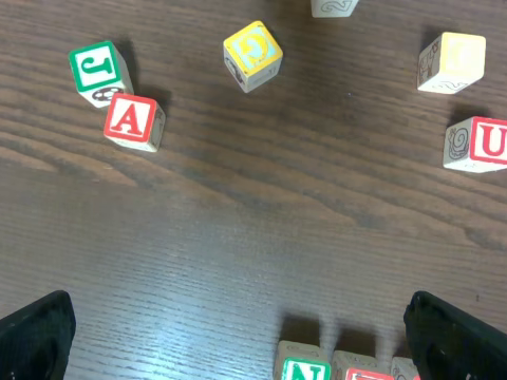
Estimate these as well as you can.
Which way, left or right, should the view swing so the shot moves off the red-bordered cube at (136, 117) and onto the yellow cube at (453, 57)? Right
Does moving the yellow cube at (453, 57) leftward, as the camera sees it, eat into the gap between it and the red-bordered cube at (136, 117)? Yes
